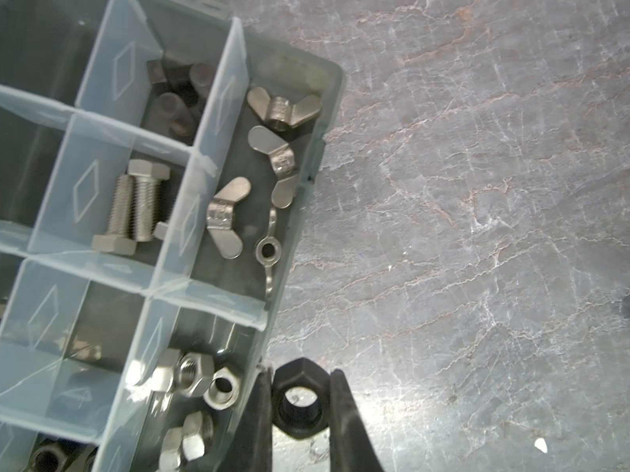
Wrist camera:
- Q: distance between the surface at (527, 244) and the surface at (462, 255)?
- 5.8 cm
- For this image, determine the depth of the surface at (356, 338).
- 20.4 cm
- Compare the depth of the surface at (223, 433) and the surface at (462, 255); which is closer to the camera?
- the surface at (223, 433)
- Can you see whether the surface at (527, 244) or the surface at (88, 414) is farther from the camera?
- the surface at (527, 244)
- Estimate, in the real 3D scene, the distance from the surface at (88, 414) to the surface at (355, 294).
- 17.5 cm
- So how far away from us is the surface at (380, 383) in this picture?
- 20.5 cm
